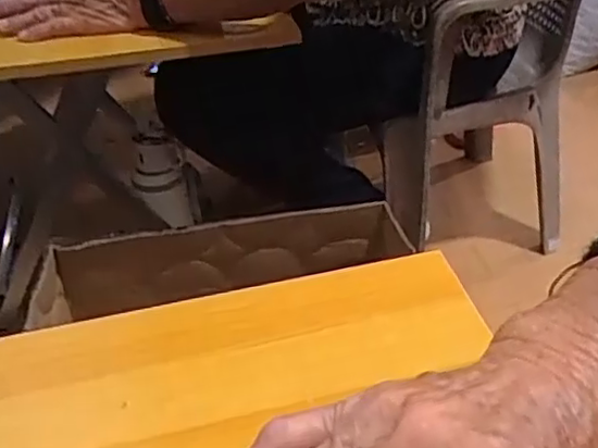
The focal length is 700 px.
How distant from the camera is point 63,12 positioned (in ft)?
2.64

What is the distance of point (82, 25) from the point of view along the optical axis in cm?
80.9

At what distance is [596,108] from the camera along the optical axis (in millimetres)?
1708

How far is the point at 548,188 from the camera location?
1153 mm

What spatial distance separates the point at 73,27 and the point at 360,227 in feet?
1.35

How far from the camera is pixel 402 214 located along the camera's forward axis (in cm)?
104.9

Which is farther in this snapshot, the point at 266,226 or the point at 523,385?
the point at 266,226

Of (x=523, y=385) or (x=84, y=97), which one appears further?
(x=84, y=97)

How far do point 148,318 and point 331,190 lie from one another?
698mm

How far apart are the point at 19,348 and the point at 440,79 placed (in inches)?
27.29

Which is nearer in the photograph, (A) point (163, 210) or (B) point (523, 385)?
(B) point (523, 385)

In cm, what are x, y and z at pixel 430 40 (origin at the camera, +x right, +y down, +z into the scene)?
(17.9, -25.0, 93.5)

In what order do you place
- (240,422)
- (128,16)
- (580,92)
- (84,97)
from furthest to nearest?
(580,92)
(84,97)
(128,16)
(240,422)

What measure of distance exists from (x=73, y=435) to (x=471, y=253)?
994 millimetres

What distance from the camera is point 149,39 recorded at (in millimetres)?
797

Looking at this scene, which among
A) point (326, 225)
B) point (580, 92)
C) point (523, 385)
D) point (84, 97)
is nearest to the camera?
point (523, 385)

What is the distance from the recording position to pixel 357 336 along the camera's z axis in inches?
15.73

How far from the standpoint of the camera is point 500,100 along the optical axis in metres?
1.05

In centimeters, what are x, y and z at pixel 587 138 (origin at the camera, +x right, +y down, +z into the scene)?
(69.7, -20.6, 163.1)

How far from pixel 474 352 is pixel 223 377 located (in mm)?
140

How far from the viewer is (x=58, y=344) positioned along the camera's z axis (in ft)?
1.35

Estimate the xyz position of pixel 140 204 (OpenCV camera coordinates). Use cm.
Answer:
(-24.2, -3.0, 110.5)

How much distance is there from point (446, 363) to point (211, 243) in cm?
51.6
